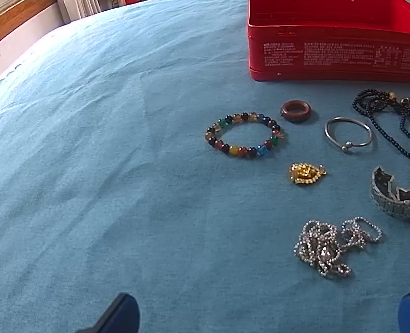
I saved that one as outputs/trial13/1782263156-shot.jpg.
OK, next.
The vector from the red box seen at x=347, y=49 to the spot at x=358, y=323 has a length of 11.3 inches.
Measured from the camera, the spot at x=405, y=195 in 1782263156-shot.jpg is 7.9 inches away.
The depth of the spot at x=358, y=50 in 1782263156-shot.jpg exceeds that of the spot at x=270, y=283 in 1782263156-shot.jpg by 4.7 inches.
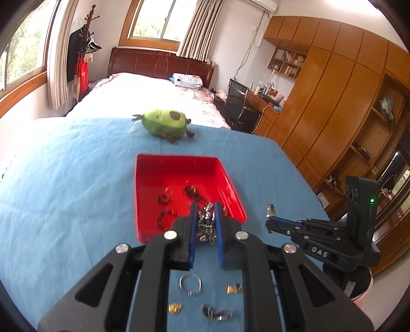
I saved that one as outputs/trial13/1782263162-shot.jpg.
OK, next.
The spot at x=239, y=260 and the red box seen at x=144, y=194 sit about 15.0 inches from each other.
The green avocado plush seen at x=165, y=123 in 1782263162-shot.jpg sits 22.2 inches from the camera.
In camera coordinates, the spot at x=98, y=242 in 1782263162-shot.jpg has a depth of 10.3 inches.
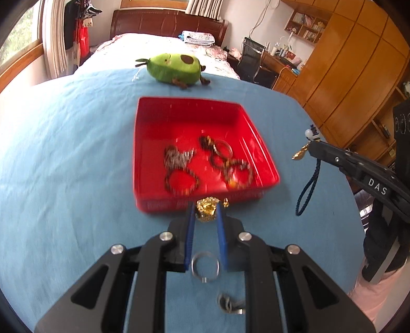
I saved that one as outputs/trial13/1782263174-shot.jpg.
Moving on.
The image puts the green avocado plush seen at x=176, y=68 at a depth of 16.9 inches.
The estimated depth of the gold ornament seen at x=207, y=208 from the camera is 5.0 inches.
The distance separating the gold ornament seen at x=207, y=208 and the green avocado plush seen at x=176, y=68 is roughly 18.4 inches.
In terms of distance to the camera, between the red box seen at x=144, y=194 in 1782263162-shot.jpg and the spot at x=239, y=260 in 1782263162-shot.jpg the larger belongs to the red box seen at x=144, y=194 in 1782263162-shot.jpg.
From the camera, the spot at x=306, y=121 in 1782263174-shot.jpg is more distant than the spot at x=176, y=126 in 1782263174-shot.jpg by 10.8 inches.
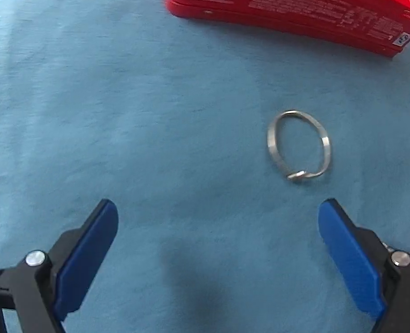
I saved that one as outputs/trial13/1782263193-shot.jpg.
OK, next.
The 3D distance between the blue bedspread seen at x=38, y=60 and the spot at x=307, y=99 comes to 7.9 inches.
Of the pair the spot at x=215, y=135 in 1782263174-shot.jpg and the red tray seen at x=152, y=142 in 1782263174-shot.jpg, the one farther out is the spot at x=215, y=135 in 1782263174-shot.jpg.
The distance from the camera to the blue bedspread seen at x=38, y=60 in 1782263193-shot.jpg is 6.3 inches.
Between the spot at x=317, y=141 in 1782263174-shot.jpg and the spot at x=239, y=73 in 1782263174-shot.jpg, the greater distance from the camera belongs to the spot at x=239, y=73 in 1782263174-shot.jpg.
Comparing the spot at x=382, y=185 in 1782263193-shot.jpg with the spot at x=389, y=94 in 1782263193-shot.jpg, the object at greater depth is the spot at x=389, y=94 in 1782263193-shot.jpg.
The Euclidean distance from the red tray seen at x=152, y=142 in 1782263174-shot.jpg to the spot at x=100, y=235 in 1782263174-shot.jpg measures 8.5 inches.
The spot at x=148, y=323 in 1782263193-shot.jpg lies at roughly 5.3 inches from the camera.
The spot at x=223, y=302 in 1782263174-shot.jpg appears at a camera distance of 7.3 inches.
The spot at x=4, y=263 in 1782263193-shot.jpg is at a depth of 4.9 inches.
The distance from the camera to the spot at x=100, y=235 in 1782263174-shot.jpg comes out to 7.9 inches.
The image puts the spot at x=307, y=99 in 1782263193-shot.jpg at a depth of 7.5 inches.
